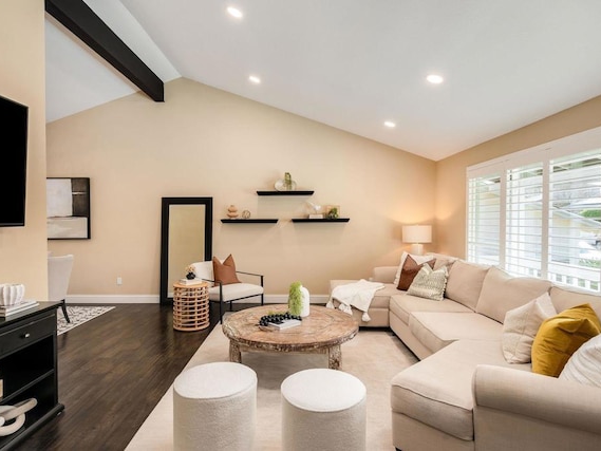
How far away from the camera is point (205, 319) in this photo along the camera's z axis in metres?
4.22

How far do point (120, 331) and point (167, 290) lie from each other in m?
1.30

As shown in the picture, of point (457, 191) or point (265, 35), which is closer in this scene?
point (265, 35)

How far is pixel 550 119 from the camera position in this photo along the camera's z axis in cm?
318

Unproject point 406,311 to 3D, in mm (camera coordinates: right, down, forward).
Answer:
(1090, 887, 3496)

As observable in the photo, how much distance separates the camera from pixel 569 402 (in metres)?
1.45

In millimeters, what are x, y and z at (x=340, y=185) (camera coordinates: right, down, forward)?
(654, -659, 5520)

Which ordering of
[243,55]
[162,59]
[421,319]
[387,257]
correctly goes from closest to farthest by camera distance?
[421,319], [243,55], [162,59], [387,257]

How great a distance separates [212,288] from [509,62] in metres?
3.90

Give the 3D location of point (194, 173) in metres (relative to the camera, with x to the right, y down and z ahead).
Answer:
(-1.74, -0.85, 5.45)

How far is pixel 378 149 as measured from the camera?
18.1 feet

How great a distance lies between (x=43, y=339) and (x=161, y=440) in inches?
42.4

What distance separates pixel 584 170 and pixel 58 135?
682cm

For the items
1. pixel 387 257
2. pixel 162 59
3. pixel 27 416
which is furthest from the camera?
pixel 387 257

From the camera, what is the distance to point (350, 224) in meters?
5.52

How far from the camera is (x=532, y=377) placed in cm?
157

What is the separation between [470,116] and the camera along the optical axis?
145 inches

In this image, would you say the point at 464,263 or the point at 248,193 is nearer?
the point at 464,263

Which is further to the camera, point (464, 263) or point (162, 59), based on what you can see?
point (162, 59)

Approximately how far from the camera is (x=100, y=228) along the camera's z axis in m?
5.38

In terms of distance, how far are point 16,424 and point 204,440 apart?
1.27 metres

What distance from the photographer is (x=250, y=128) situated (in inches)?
215

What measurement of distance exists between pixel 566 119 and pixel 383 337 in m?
2.75
